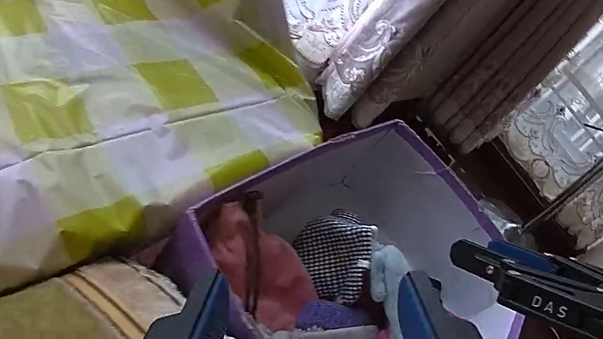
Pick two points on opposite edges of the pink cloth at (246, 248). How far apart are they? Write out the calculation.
True size ~ 9.3 cm
Opposite edges: (219, 211), (297, 317)
Apparent size = sqrt((297 - 219)**2 + (317 - 211)**2) = 132 px
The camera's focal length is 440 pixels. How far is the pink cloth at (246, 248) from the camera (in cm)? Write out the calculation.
Depth = focal length * true size / apparent size = 440 * 9.3 / 132 = 31.0 cm
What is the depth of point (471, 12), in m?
1.21
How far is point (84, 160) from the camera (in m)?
0.25
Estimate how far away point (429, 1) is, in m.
1.16
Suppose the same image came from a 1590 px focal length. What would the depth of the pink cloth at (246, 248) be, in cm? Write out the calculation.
Depth = focal length * true size / apparent size = 1590 * 9.3 / 132 = 112.0 cm
